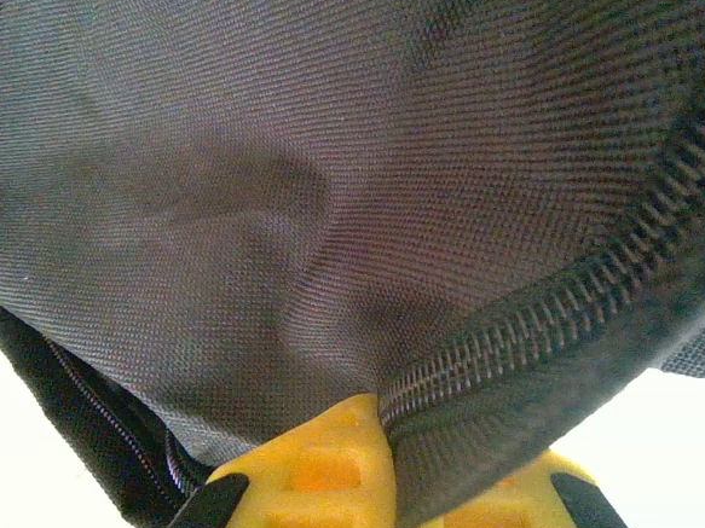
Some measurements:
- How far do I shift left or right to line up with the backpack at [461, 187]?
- From here, 1.2 cm right.
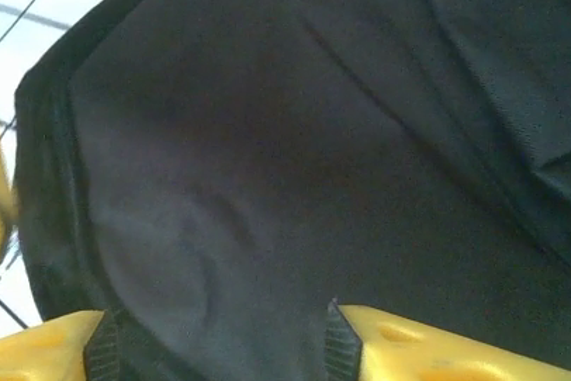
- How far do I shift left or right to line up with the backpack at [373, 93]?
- From here, 6.4 cm right.
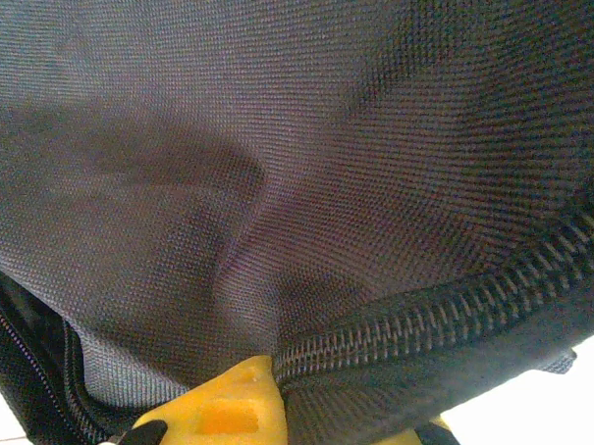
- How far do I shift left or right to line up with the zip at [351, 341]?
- From here, 1.3 cm right.
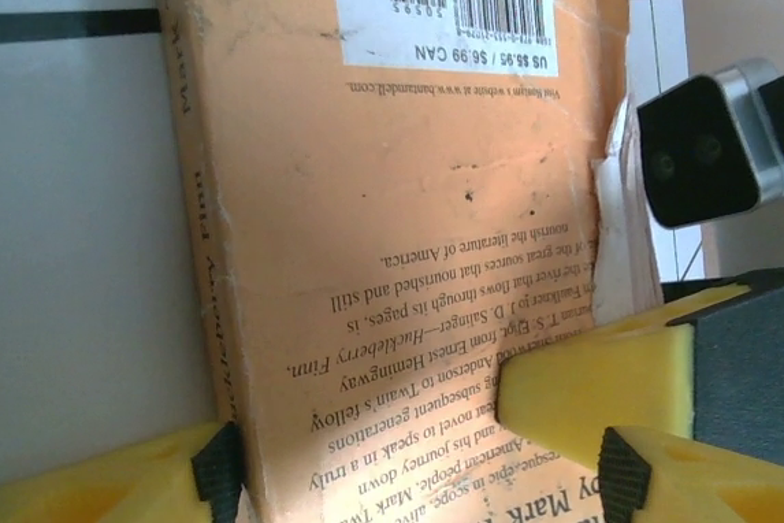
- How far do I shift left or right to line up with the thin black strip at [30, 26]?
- From here, 5.7 cm left.
